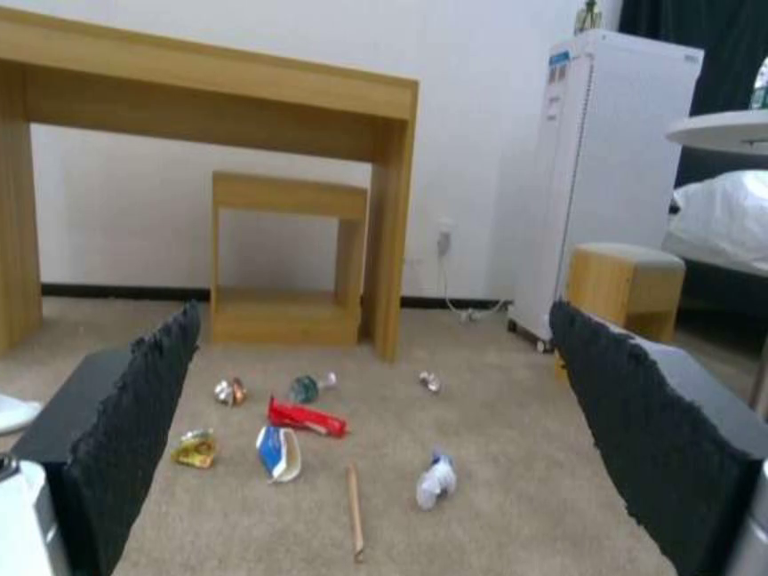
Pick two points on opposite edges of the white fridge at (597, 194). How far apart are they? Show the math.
Actual size ≈ 57.0 cm
Opposite edges: (533, 182), (668, 209)
Size in the image = sqrt((668 - 533)^2 + (209 - 182)^2) = 138 px
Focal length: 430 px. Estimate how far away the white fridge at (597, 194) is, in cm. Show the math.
Distance from the camera = focal length * actual size / size in the image = 430 * 57.0 / 138 = 177.6 cm
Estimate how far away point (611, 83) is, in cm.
166.3
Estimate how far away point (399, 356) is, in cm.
166.5
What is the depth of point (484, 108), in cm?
216.4
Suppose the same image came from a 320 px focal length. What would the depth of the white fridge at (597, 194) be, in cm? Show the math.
Distance from the camera = focal length * actual size / size in the image = 320 * 57.0 / 138 = 132.2 cm
